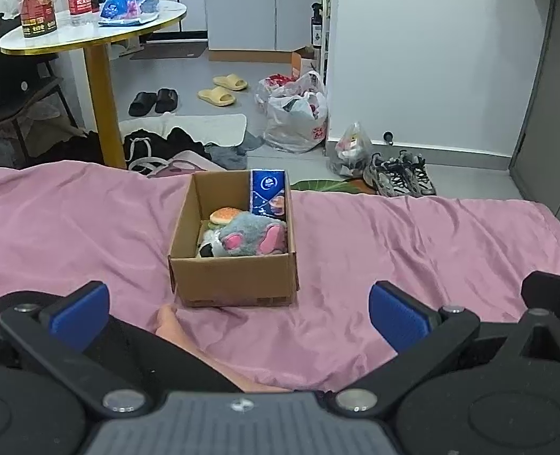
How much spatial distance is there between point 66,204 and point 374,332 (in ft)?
1.866

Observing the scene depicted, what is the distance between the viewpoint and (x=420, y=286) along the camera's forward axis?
56.1 cm

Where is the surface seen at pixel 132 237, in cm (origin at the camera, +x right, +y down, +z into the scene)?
(-23.8, 2.0, 61.4)

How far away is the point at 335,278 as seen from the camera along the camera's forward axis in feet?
1.881

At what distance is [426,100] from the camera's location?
1.498m

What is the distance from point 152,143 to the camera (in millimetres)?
1450

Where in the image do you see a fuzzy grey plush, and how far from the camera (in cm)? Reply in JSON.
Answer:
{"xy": [251, 237], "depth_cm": 52.0}

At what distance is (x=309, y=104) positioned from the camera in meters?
1.539

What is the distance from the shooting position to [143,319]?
0.491 metres

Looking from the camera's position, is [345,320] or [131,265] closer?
[345,320]

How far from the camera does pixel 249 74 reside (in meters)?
2.361

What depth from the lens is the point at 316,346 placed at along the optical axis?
46.9 cm

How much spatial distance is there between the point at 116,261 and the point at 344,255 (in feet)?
1.152

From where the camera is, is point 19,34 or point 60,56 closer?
point 19,34

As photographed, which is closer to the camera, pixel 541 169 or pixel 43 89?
pixel 43 89

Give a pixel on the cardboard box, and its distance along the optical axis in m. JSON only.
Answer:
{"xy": [235, 279], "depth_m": 0.477}

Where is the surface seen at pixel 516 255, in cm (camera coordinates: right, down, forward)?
(40.3, 5.6, 58.7)

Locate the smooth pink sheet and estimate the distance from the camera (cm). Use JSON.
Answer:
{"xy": [59, 224], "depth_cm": 62.0}

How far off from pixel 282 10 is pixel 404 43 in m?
1.301

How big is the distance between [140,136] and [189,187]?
97.8 centimetres
